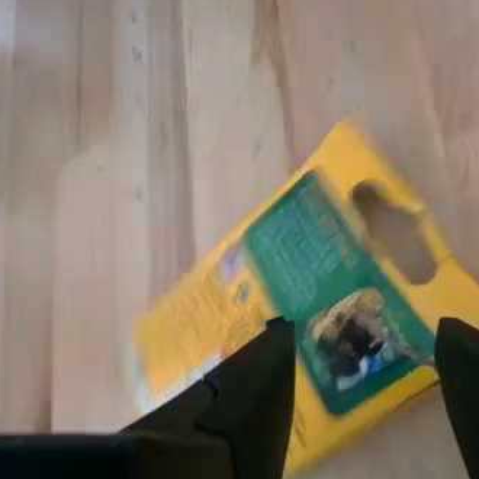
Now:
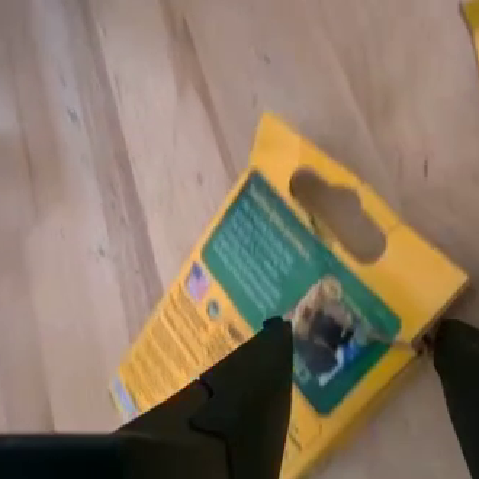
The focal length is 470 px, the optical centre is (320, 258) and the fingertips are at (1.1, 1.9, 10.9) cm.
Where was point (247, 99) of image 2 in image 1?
[323, 80]
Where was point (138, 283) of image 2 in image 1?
[171, 237]
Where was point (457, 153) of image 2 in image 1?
out of view
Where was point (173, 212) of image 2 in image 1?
[223, 172]
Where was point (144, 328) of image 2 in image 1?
[167, 295]
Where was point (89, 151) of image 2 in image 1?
[145, 93]
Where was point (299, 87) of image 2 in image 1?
[380, 82]
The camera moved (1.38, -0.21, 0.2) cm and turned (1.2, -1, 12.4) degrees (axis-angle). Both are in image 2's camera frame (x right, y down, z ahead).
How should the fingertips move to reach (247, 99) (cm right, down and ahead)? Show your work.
Same point in image 1: (323, 80)
Lens distortion: small
Without the rotation = (323, 80) rotated by (-1.2, 1, -12.4) degrees = (294, 94)
Disparity in x = 294 − 247 = 47 px
Pixels from centre = 294 − 320 = -26 px
Depth = (focal length × move right − pixels from centre × move ahead) / disparity = (470 × 1.38 − (-26) × 0.2) / 47 = (648.6 − (-5.2)) / 47 = 653.8 / 47 = 13.9 cm
Right of the camera = (x − centre x) × depth / focal length = (247 − 320) × 13.9 / 470 = -2.2 cm
Down from the camera = (y − centre y) × depth / focal length = (99 − 258) × 13.9 / 470 = -4.7 cm
From the fingertips = (right, down, depth) − fingertips = (-2.2, -4.7, 13.9) − (1.1, 1.9, 10.9) = (-3.3, -6.6, 3.0) cm
Would closing now pinch that exact spot? no
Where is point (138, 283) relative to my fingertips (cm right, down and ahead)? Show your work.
Same point in image 1: (171, 237)
Lens distortion: small
Without the rotation = (171, 237) rotated by (-1.2, 1, -12.4) degrees = (180, 278)
Disparity in x = 180 − 138 = 42 px
Pixels from centre = 180 − 320 = -140 px
Depth = (focal length × move right − pixels from centre × move ahead) / disparity = (470 × 1.38 − (-140) × 0.2) / 42 = (648.6 − (-28)) / 42 = 676.6 / 42 = 16.1 cm
Right of the camera = (x − centre x) × depth / focal length = (138 − 320) × 16.1 / 470 = -6.2 cm
Down from the camera = (y − centre y) × depth / focal length = (283 − 258) × 16.1 / 470 = 0.9 cm
From the fingertips = (right, down, depth) − fingertips = (-6.2, 0.9, 16.1) − (1.1, 1.9, 10.9) = (-7.3, -1.0, 5.2) cm
Would closing now pinch that exact spot? no
